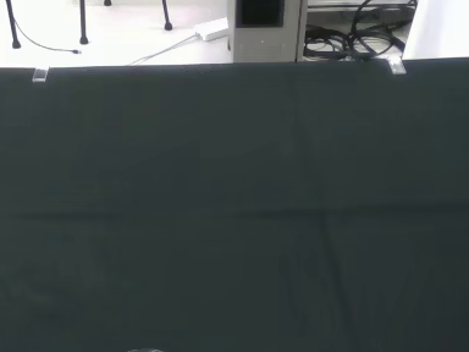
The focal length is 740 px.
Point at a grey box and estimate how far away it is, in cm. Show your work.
Pixel: (265, 3)
Endpoints: (229, 4), (307, 4)
Apparent size = 307 - 229 = 78 px
True size ≈ 22.8 cm
Distance from the camera = focal length × true size / apparent size = 740 × 22.8 / 78 = 216.3 cm
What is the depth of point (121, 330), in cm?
67.0
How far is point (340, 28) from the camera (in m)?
2.566
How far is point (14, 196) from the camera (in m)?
0.821
